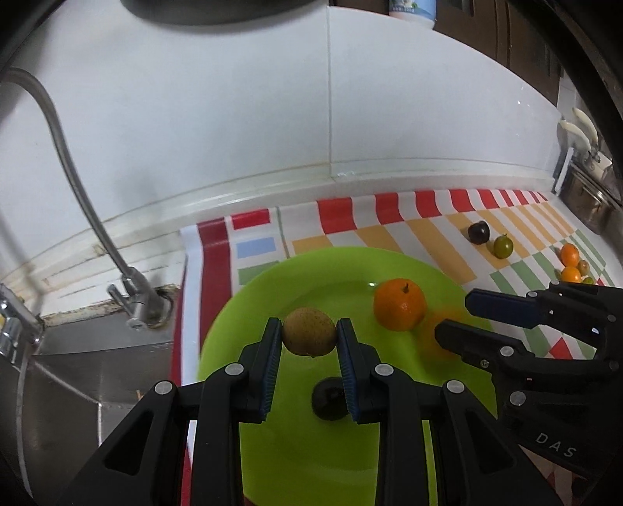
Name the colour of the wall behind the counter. White
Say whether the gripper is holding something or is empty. The gripper is holding a small, round brown item.
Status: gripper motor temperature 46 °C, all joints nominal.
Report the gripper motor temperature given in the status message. The gripper motor temperature is 46 °C.
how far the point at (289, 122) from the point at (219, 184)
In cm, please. 10.0
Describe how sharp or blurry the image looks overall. Fairly sharp, slightly soft
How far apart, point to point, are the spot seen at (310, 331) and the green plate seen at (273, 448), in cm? 8.3
